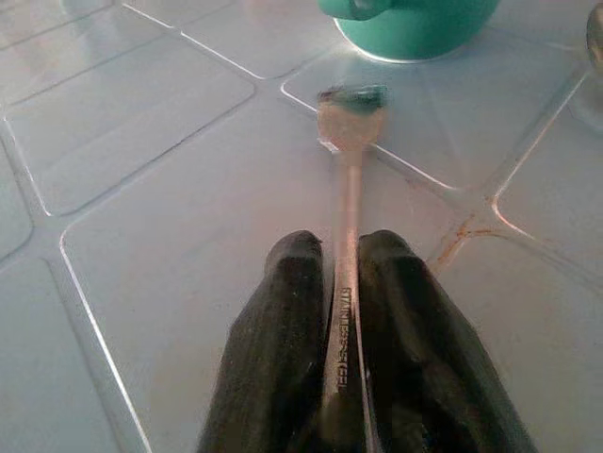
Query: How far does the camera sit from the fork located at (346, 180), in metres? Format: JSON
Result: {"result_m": 0.125}
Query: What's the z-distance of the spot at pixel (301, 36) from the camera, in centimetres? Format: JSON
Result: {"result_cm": 20.1}
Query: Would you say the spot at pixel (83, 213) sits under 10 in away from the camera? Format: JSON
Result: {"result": true}
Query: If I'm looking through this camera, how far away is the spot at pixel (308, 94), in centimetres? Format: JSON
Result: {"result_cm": 16.2}
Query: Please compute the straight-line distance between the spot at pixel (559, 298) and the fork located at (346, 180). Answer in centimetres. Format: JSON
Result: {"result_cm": 6.6}
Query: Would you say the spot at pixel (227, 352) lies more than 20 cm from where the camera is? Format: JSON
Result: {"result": false}
